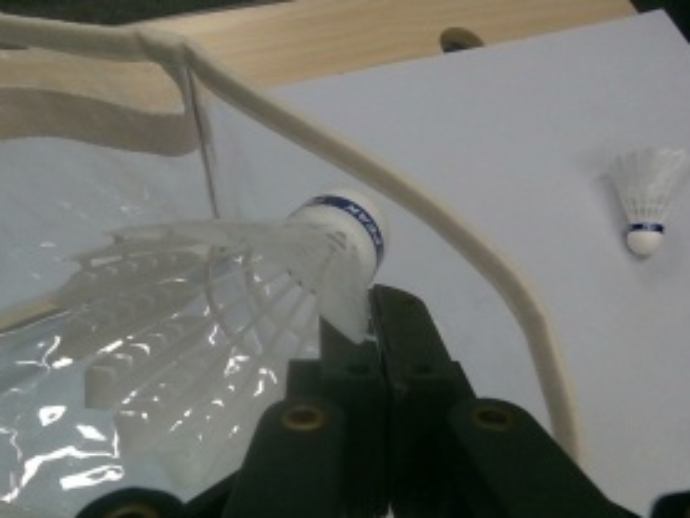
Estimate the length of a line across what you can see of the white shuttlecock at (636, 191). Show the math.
Real size ~ 4.8 cm
Edge pixels: (611, 180), (668, 206)
Size in the image = sqrt((668 - 611)**2 + (206 - 180)**2) = 63 px
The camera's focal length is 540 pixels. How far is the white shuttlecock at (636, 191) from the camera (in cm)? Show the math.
Distance from the camera = focal length * real size / size in the image = 540 * 4.8 / 63 = 41.1 cm
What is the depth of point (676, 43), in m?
0.56
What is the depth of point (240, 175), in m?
0.39
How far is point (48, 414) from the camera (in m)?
0.30
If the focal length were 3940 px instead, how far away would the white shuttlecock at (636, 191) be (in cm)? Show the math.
Distance from the camera = focal length * real size / size in the image = 3940 * 4.8 / 63 = 300.2 cm
